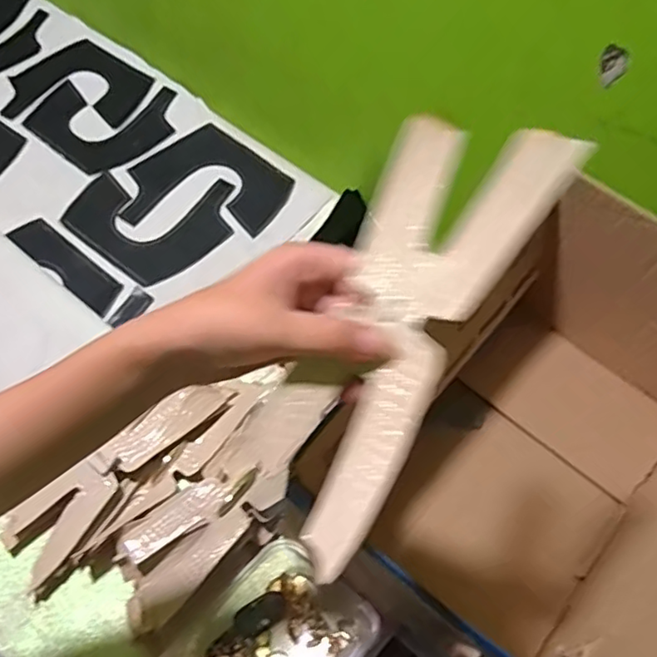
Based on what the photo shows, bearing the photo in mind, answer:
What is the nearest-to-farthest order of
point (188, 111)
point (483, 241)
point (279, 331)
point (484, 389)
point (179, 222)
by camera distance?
1. point (279, 331)
2. point (483, 241)
3. point (484, 389)
4. point (179, 222)
5. point (188, 111)

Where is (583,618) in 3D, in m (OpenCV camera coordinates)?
(0.207, 0.238, 0.492)

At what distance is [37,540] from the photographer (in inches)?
20.44

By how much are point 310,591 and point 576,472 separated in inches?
11.05

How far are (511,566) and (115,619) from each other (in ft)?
1.17

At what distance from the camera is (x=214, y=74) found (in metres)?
0.82

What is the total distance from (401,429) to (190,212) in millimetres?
549

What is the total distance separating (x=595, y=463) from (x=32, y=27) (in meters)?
0.96

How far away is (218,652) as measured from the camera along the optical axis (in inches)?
18.69

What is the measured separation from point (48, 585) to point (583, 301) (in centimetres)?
56.9

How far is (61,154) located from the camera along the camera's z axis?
784 millimetres

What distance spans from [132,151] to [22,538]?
0.51 m

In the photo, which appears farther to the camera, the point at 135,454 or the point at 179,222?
the point at 179,222

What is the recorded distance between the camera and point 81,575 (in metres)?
0.51

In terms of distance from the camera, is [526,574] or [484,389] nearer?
[526,574]

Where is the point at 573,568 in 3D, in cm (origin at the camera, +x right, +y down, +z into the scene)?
(21.5, 21.4, 53.8)

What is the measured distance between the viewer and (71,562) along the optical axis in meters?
0.50

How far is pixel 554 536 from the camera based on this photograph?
1.813 feet

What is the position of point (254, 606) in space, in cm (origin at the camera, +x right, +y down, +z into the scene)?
(-6.4, 24.4, 49.7)

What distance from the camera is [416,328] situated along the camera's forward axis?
280 millimetres

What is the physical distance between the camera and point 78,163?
785 mm

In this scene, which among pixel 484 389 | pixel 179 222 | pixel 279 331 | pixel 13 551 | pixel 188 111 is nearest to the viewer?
pixel 279 331

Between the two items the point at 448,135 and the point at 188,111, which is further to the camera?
the point at 188,111
